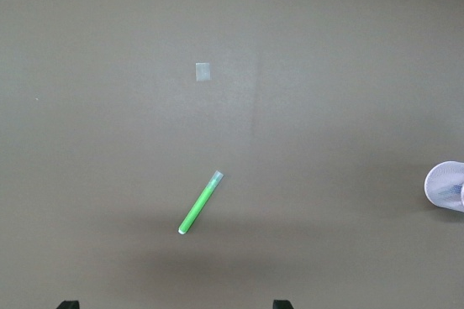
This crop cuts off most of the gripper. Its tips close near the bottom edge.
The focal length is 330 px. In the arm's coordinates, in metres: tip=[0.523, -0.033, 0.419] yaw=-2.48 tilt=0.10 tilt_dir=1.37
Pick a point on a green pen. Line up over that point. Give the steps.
Green pen: pixel (218, 175)
Going straight down, the gripper lands at: (209, 183)
Gap right in the picture: about 0.015 m
Gap up in the picture: about 0.013 m
Picture right, in the arm's axes = (cos(yaw), sin(yaw)) = (cos(-2.48), sin(-2.48)) = (-0.789, -0.614)
Picture up, in the arm's axes = (-sin(yaw), cos(yaw)) = (0.614, -0.789)
Move = gap right * picture right + gap up * picture up = 0.015 * (-0.789, -0.614) + 0.013 * (0.614, -0.789) = (-0.004, -0.019) m
New position = tip + move = (0.523, -0.033) + (-0.004, -0.019) = (0.519, -0.052) m
Distance to move = sqrt((-0.004)^2 + (-0.019)^2) = 0.019 m
Lined up already (within 0.02 m)? 0.019 < 0.02, so yes
